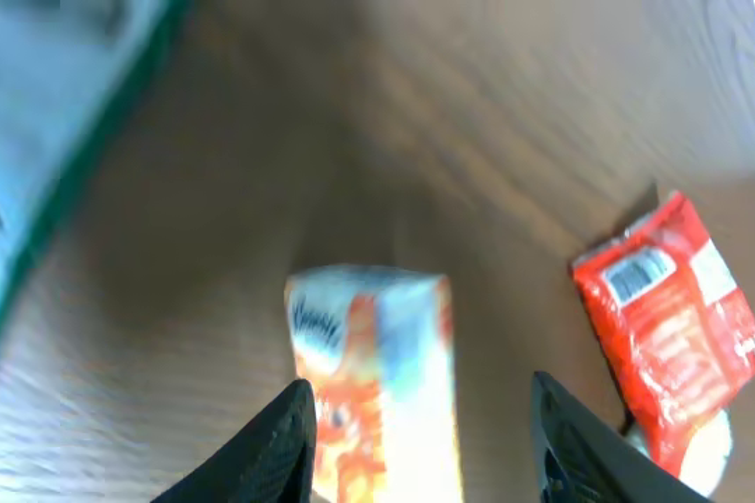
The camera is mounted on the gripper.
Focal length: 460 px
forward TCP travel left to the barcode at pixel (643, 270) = 156 millimeters.
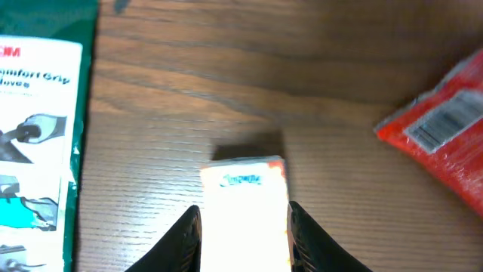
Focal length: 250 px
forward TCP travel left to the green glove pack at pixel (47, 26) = 115 millimeters.
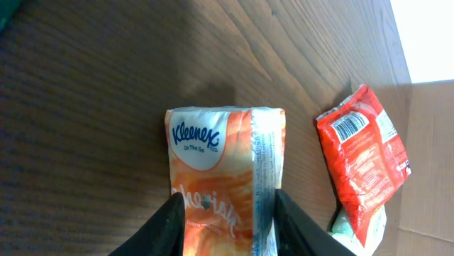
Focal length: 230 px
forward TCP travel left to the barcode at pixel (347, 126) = 140 millimeters.
